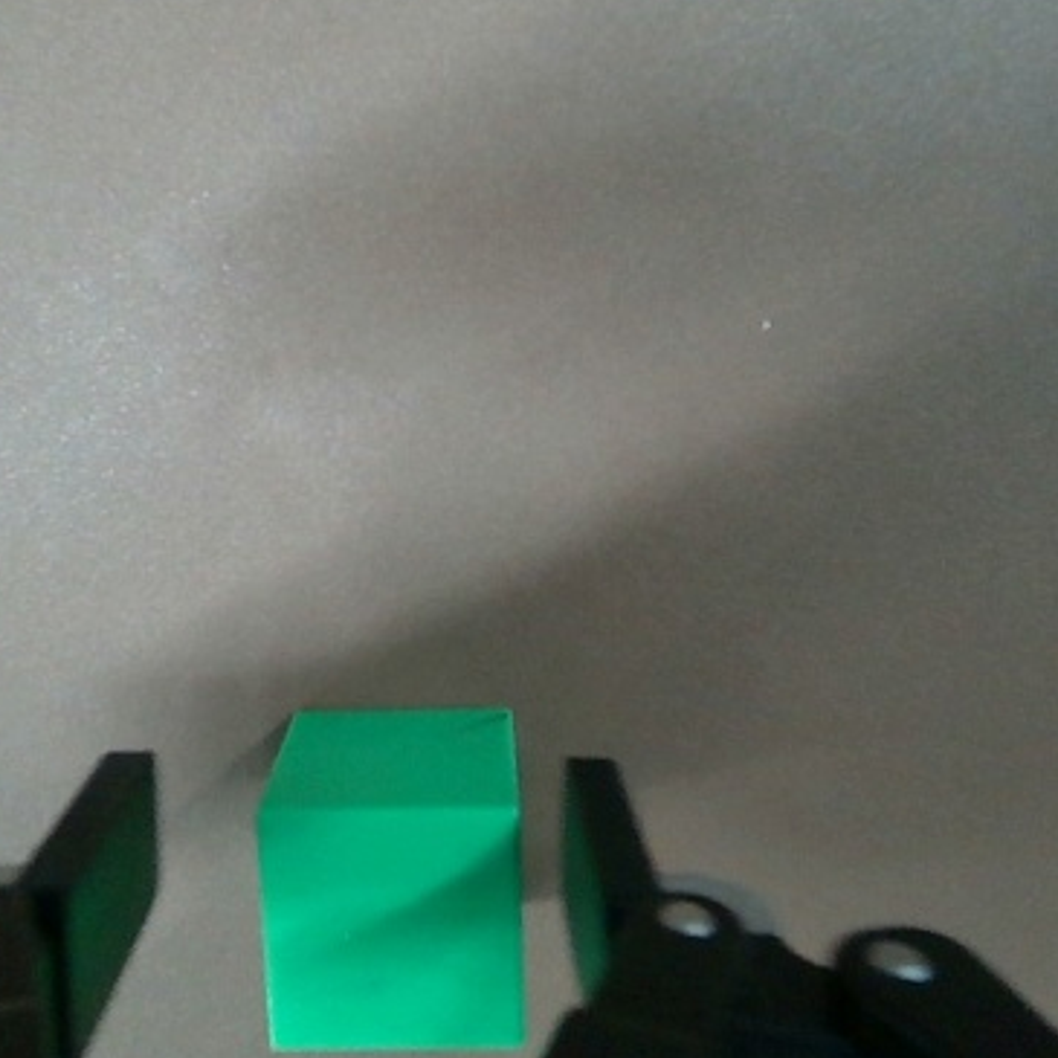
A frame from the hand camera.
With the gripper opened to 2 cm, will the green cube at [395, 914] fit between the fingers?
No

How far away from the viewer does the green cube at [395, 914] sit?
About 15.0 cm from the camera.

